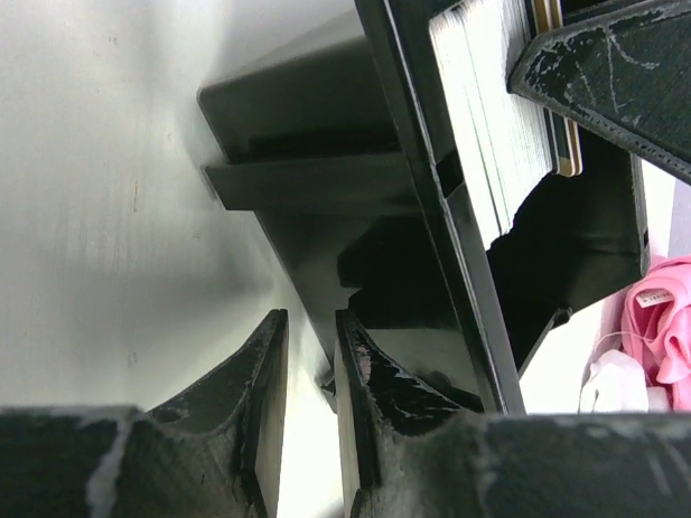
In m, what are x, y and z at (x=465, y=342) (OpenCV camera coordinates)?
(0.027, 0.019, 0.110)

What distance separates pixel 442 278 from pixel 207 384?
52 mm

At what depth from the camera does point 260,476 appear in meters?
0.08

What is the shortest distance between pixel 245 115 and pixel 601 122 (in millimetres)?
83

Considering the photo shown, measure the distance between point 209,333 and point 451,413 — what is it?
3.55 inches

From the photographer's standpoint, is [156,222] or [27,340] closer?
[27,340]

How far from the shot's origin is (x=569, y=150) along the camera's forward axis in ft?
0.42

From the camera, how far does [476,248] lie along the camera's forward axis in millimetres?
102

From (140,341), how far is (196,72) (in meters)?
0.08

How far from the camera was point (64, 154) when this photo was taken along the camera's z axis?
110 mm

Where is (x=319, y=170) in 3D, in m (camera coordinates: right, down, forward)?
(-0.006, -0.020, 0.108)

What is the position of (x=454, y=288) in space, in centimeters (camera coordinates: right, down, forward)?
(2.2, 0.6, 10.1)

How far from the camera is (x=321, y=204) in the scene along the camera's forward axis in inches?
4.55

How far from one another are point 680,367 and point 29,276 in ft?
1.50

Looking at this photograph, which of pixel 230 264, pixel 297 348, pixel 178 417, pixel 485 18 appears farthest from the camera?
pixel 297 348

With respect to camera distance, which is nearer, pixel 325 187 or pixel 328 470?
pixel 325 187

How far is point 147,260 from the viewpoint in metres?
0.13

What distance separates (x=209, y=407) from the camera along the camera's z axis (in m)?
0.07

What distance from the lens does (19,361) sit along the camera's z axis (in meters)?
0.11

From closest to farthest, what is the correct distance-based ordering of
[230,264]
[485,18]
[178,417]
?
[178,417] < [485,18] < [230,264]

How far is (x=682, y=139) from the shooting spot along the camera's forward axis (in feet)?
0.34

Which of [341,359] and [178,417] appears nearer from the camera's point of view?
[178,417]

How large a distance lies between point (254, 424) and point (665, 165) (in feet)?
0.33
